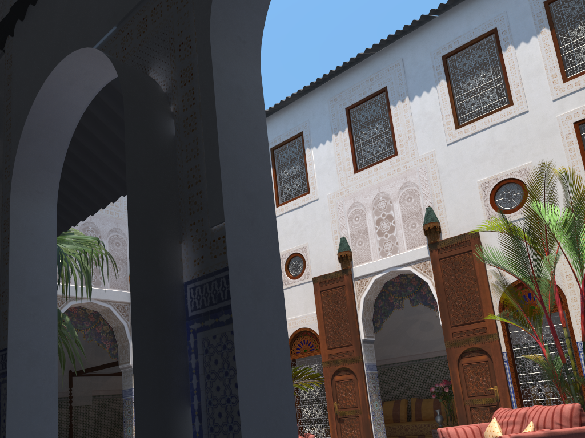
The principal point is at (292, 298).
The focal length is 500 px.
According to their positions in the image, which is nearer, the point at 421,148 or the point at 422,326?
the point at 421,148

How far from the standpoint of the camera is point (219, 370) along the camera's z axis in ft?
3.63

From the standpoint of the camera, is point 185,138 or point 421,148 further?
point 421,148

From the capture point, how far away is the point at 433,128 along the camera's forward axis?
5.92 m

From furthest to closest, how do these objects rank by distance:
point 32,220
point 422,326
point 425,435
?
point 422,326, point 425,435, point 32,220

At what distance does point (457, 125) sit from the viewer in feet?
18.8

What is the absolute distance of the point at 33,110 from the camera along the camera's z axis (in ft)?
5.13

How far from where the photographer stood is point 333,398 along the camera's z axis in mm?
6328

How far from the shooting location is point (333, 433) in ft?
20.5

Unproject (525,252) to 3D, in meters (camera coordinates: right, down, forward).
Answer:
(1.93, -0.37, 4.14)

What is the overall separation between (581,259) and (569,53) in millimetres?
4616

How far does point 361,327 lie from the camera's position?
627cm

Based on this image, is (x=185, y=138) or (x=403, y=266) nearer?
(x=185, y=138)

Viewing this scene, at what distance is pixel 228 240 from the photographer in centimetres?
92

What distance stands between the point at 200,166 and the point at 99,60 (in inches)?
21.0

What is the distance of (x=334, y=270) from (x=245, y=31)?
220 inches

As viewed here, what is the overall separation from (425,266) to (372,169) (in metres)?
1.51

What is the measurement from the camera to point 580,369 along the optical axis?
4.70 meters

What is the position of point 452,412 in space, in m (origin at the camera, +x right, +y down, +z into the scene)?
(2.05, 1.46, 6.41)

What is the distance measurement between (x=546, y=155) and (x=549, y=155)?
27mm

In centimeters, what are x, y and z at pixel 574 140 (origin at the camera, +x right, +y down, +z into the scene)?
(277, -156, 492)

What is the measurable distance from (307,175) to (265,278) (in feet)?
20.9

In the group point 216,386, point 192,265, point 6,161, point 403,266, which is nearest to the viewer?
point 216,386
